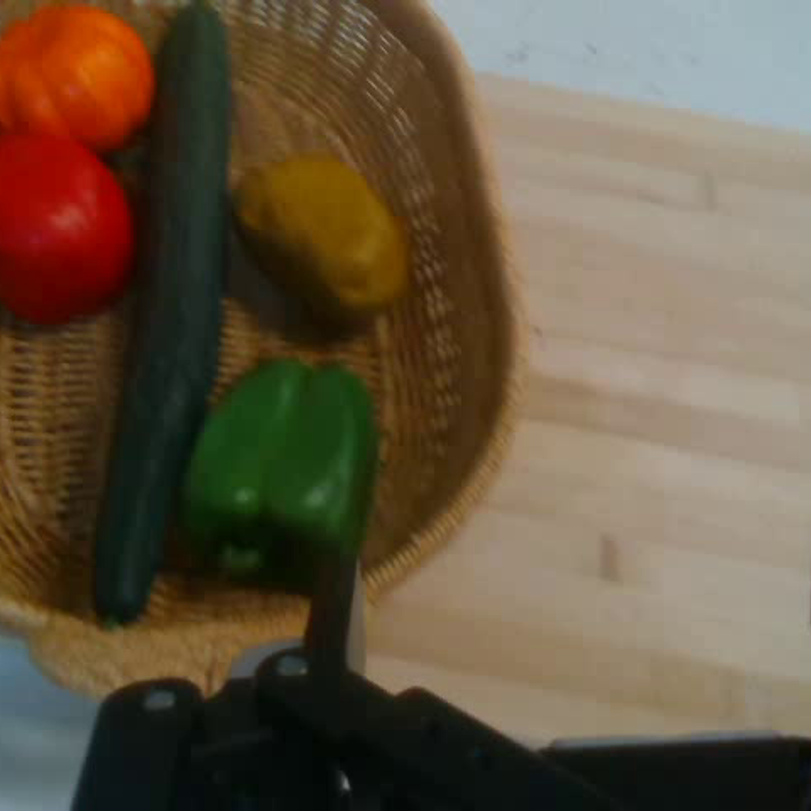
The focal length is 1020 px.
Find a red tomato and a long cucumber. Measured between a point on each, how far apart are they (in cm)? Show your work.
Red tomato: at (38, 225), depth ≈ 41.4 cm
Long cucumber: at (166, 313), depth ≈ 41.4 cm
Gap in the image plane ≈ 6.2 cm
Depth gap = 41.4 - 41.4 = 0.0 cm
Total distance = √(gap in the image plane² + depth gap²) = √(6.2² + 0.0²) = 6.2 cm
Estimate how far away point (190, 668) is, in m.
0.351
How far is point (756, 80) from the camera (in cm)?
61.5
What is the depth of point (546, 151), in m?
0.557
